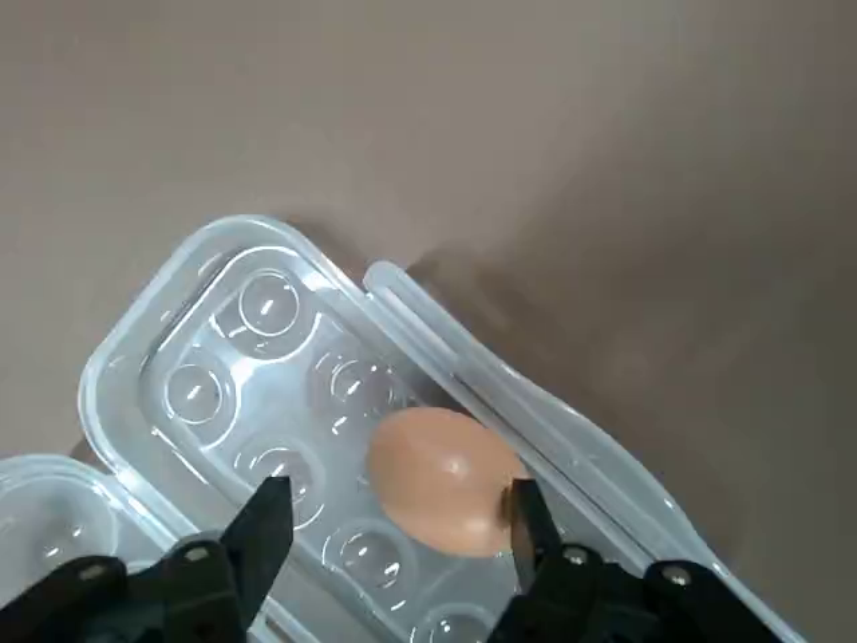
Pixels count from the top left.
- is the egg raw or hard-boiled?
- Can't tell from the photo.
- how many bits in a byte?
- Eight.
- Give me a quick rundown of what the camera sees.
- A brown egg is resting in a clear plastic container with round molded cups, set on a plain brownish surface. Two black gripper fingers reach in from the bottom edge, with the right one at the egg. Part of another clear cupped piece shows at the lower left.
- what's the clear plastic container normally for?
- It's for storing eggs and keeping them from breaking.
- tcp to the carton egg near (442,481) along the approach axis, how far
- 0.6 cm
